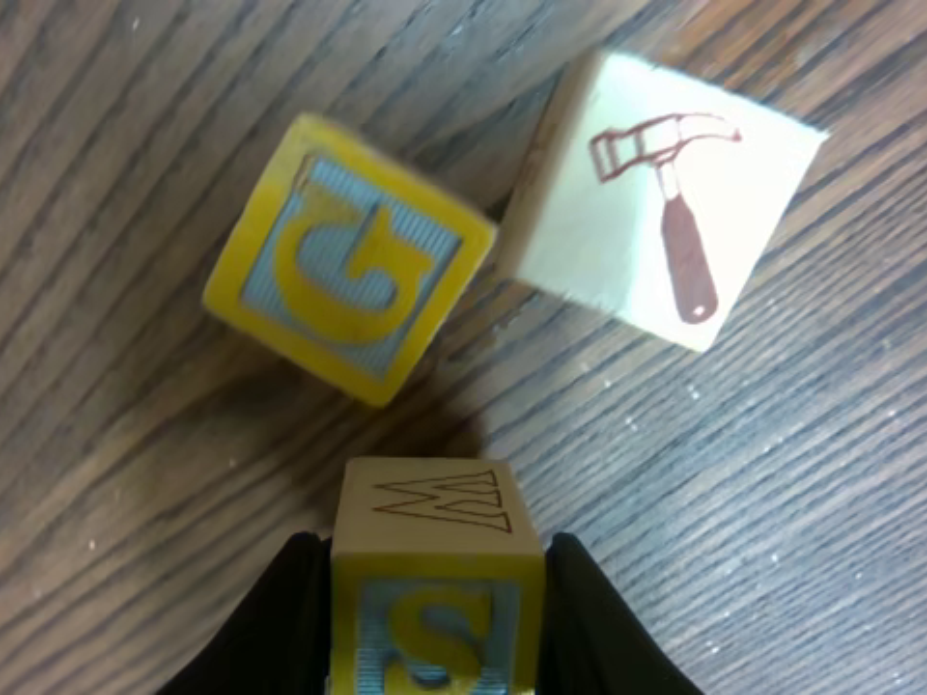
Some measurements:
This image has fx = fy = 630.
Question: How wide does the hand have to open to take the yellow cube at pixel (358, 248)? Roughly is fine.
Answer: I'd estimate 30 millimeters.

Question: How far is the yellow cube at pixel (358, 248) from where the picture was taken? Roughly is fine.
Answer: About 81 millimeters from the camera.

